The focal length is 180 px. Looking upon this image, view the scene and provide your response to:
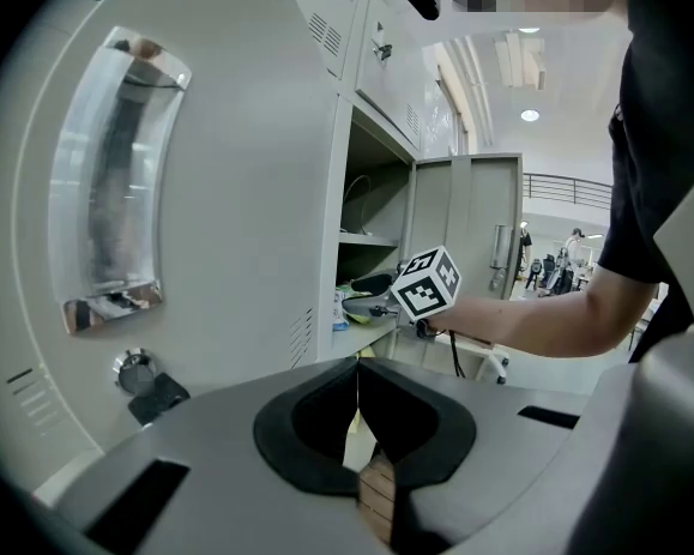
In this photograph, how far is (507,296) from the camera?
295 mm

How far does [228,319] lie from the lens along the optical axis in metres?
0.14

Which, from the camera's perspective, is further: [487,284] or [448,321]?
[487,284]

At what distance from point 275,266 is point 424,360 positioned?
1.578ft

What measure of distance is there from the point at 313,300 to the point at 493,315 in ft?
0.94

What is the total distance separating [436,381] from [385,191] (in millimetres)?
550

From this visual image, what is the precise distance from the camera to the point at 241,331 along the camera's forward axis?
0.16m

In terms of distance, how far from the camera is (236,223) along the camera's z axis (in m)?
0.14

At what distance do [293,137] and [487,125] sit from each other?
6548mm

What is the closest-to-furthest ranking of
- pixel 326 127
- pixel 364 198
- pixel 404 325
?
pixel 326 127
pixel 404 325
pixel 364 198

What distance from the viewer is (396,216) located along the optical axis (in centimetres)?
50.2

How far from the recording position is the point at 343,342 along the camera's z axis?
0.36 metres

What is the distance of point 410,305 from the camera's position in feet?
0.81

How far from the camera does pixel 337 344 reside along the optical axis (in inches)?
13.67

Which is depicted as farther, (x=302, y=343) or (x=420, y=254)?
(x=420, y=254)

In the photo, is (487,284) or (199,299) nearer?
(199,299)

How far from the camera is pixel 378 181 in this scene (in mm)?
529

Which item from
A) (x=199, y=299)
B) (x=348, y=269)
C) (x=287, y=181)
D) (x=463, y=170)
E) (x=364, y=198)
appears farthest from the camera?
(x=348, y=269)

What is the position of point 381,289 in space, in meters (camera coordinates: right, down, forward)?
(0.069, 0.024, 0.356)

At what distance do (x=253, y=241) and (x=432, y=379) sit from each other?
0.558 feet

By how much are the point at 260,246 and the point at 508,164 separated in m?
0.47

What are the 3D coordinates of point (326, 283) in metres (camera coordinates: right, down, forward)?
(-0.031, 0.009, 0.270)

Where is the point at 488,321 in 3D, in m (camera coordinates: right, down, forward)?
(0.229, 0.074, 0.243)
